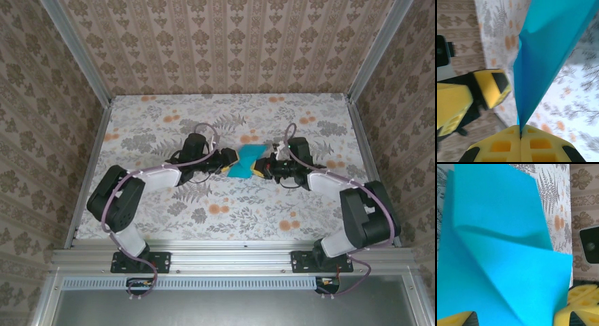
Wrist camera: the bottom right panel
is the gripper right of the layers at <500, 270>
yes

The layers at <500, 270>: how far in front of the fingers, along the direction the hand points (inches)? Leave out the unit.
1.5

